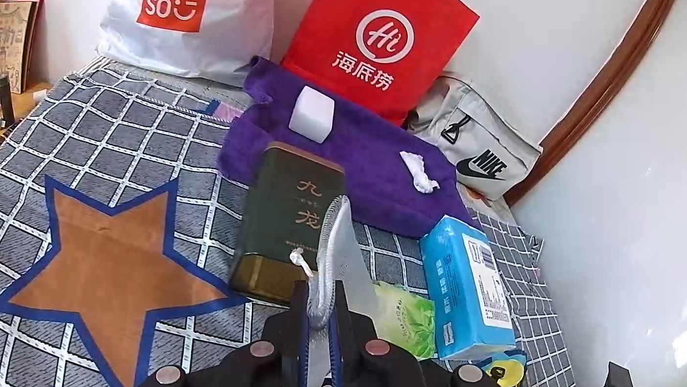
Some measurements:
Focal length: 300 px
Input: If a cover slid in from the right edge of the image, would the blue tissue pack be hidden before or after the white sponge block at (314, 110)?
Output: before
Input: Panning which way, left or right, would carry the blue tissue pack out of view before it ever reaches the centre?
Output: left
